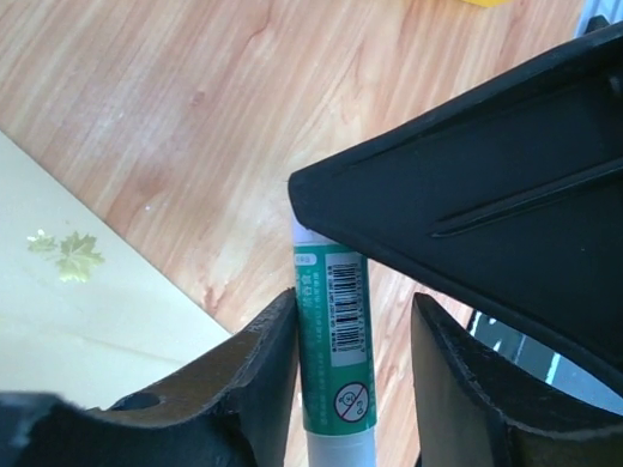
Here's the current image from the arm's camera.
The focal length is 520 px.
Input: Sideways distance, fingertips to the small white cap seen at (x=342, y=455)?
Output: 0.003 meters to the left
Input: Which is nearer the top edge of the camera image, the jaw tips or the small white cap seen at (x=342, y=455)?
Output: the jaw tips
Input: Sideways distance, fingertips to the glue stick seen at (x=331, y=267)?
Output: 0.006 meters to the left
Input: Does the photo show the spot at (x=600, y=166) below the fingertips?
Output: no
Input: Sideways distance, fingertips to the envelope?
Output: 0.157 meters to the left
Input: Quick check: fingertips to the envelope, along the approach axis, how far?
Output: about 0.042 meters
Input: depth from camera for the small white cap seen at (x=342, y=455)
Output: about 0.128 meters
